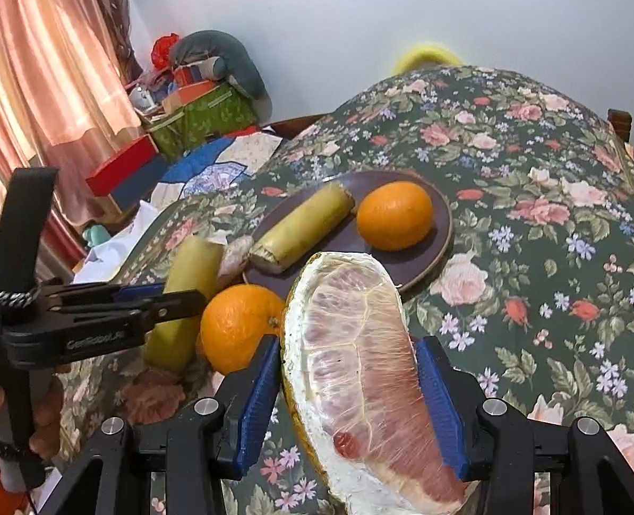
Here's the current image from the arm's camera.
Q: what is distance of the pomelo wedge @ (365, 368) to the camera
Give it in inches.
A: Maybe 4.0 in.
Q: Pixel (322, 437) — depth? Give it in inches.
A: That's 3.3 in.
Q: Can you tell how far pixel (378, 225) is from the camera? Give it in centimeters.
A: Looks like 24.9 cm.
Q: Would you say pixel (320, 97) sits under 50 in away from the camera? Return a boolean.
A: false
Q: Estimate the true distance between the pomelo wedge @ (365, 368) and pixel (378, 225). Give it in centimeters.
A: About 16.2 cm.
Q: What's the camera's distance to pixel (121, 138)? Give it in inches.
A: Its depth is about 58.8 in.
